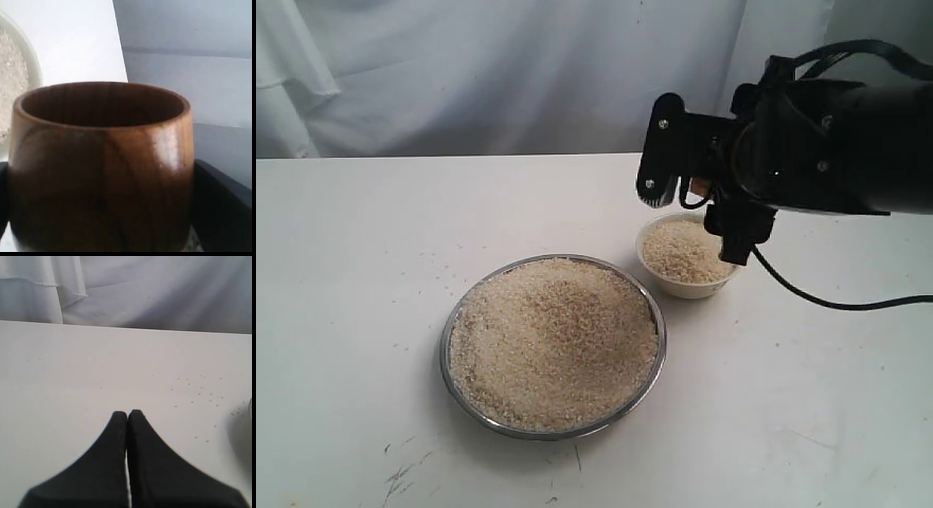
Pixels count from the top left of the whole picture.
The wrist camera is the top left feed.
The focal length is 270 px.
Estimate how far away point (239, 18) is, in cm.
50.8
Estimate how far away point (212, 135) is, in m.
0.65
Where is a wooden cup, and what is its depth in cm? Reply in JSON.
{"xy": [101, 165], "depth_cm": 7.6}
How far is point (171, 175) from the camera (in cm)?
8.5
